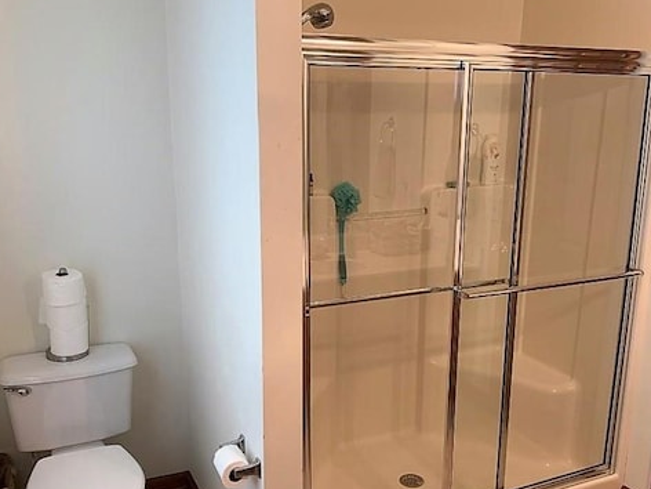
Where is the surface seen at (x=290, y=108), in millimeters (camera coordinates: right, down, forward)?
(-86, -336, 1752)

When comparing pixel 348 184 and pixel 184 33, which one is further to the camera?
pixel 348 184

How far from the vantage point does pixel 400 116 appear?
9.23 ft

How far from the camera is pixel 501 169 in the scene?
2.79 m

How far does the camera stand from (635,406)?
2.66 m

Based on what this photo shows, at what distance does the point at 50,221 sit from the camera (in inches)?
97.5

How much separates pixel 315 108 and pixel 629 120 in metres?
1.17

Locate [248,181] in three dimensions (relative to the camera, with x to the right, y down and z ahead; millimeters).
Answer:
(-198, -162, 1831)

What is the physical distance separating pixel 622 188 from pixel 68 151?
6.64ft

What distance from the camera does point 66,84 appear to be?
242 centimetres

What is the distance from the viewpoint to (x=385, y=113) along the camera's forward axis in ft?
9.17

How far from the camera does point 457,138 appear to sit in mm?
2496

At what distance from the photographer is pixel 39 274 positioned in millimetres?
2499

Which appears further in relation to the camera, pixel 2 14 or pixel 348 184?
pixel 348 184

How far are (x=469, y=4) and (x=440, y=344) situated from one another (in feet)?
4.62

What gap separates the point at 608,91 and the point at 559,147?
31cm

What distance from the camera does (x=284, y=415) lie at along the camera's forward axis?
6.36 ft

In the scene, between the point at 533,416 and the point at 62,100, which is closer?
the point at 62,100

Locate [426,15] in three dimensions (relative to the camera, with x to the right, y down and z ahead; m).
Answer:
(0.41, -0.91, 2.83)

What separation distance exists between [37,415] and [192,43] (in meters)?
1.34

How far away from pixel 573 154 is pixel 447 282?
2.46 ft
